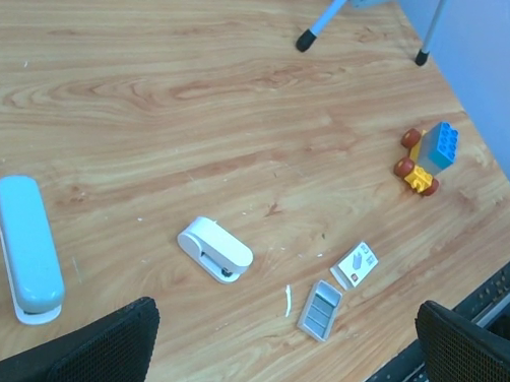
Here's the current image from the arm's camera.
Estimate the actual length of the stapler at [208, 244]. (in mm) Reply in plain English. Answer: The overall length of the stapler at [208, 244] works out to 62mm.
